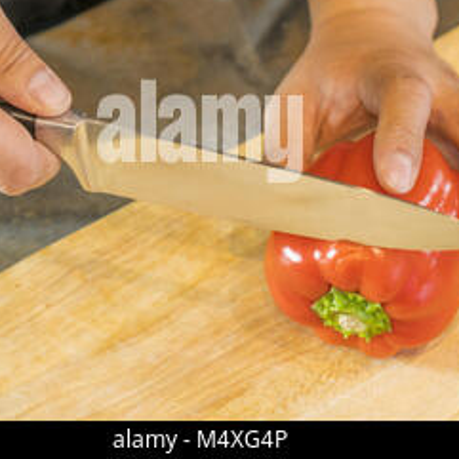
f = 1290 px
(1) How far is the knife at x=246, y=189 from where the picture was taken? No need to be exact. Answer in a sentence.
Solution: Measured from the camera, the knife at x=246, y=189 is 56 centimetres away.
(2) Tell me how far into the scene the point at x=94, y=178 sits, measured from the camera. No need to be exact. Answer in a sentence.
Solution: The point at x=94, y=178 appears at a camera distance of 57 centimetres.
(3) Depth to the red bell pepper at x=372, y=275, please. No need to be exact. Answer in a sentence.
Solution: The red bell pepper at x=372, y=275 has a depth from the camera of 57 centimetres.
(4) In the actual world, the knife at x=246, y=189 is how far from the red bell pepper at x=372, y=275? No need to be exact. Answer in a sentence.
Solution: The actual distance between the knife at x=246, y=189 and the red bell pepper at x=372, y=275 is close to 7 centimetres.
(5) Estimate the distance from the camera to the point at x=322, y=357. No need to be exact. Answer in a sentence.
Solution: The range from the camera to the point at x=322, y=357 is 59 centimetres.
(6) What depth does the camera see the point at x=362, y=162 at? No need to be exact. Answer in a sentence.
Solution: As far as I can tell, the point at x=362, y=162 is 59 centimetres from the camera.
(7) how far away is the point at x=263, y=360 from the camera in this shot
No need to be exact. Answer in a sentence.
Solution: The point at x=263, y=360 lies at roughly 59 centimetres from the camera.
